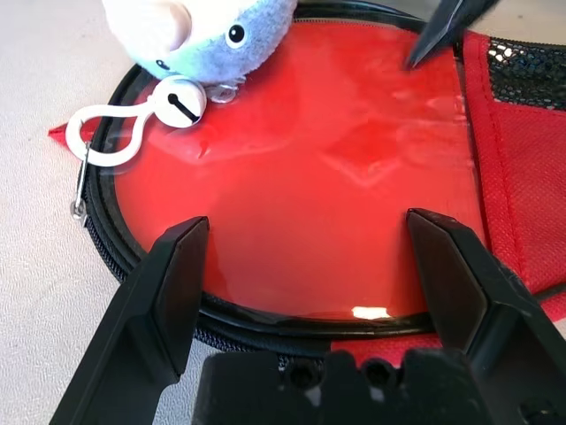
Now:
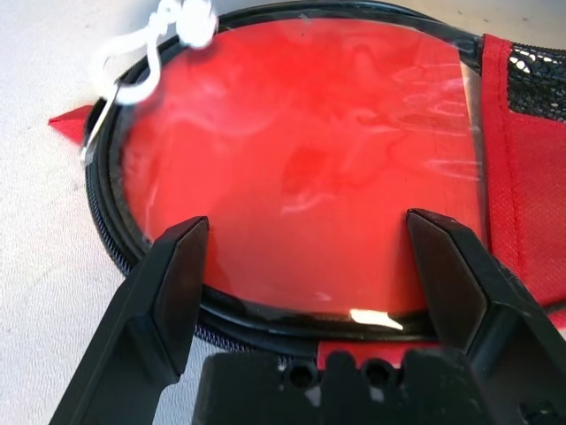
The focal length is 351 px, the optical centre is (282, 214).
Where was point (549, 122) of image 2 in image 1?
[533, 109]
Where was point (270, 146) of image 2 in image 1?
[264, 149]
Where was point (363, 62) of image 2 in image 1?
[351, 63]
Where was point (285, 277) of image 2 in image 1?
[286, 275]
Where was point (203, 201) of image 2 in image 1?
[202, 206]
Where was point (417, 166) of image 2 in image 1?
[409, 160]
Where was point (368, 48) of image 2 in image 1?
[355, 49]
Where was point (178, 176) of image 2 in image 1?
[176, 183]
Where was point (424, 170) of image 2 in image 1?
[417, 164]
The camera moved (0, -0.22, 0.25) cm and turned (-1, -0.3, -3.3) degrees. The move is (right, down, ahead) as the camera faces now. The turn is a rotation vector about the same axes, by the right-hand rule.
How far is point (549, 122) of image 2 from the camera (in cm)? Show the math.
Same point in image 1: (533, 109)
Lens distortion: small
Corrected for the turn = (533, 109) rotated by (1, 0.3, 3.3) degrees = (543, 117)
Disparity in x = 543 - 549 = -6 px, too small to triangulate
Depth by eye: about 14.0 cm
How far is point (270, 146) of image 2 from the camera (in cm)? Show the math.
Same point in image 1: (264, 149)
Lens distortion: small
Corrected for the turn = (264, 149) rotated by (1, 0.3, 3.3) degrees = (270, 142)
Disparity in y = 142 - 146 = -4 px, too small to triangulate
Depth by eye: about 14.2 cm
